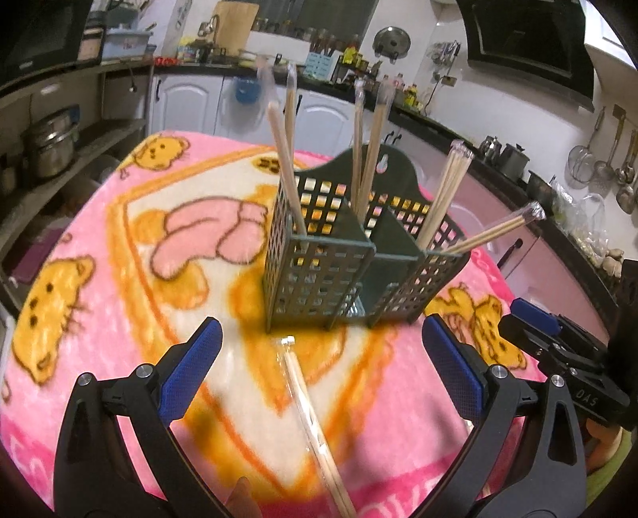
Input: Locate a pink cartoon blanket and estimate the distance from the camera (cm). If something is missing from the image, reply "absent".
Output: column 120, row 279, 18.9 centimeters
Input: For the point at column 259, row 114 and the point at column 429, row 273, how much farther from the camera is the first? Use a full sentence.
Output: Subtracting the depth of the point at column 429, row 273 from that of the point at column 259, row 114 gives 97.1 centimeters.
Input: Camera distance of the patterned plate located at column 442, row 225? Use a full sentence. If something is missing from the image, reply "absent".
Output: absent
Input: Depth to the point at column 195, row 178, please. Use a full sentence.
Output: The depth of the point at column 195, row 178 is 36.7 centimeters.
Input: Find the dark green slotted utensil holder and give the pixel. If something is missing from the image, reply "absent".
Output: column 351, row 263
